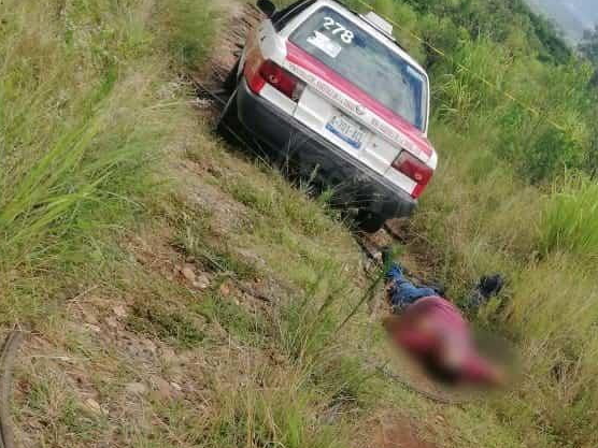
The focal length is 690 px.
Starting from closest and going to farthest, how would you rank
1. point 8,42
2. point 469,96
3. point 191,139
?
point 8,42 < point 191,139 < point 469,96

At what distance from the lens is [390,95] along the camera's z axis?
5656 millimetres

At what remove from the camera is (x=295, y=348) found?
131 inches

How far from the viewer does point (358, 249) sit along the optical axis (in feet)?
17.9

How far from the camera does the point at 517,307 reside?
514 cm

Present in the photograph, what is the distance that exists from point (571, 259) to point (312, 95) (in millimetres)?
2845

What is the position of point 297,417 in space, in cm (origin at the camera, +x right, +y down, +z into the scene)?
(0, 75, 274)

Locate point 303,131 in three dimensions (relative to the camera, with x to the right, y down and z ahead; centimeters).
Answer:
(4, -68, 505)

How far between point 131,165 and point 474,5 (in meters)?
16.1

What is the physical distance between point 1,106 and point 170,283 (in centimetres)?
111

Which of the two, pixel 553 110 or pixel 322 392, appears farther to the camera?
pixel 553 110

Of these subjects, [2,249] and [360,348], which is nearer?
[2,249]

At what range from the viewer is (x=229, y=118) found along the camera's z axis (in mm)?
5344

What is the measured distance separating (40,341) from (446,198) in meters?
5.02

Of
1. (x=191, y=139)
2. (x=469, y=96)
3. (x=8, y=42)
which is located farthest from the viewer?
(x=469, y=96)

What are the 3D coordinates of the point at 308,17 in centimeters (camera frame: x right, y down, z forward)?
(8, -170, 566)

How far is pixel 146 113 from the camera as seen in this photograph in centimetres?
352

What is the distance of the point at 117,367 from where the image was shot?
2.74m

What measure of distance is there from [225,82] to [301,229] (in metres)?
2.30

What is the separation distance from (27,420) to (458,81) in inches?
374

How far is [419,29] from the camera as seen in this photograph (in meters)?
14.2

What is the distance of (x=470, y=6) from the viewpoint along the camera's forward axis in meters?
17.3

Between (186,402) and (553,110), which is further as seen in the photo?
(553,110)
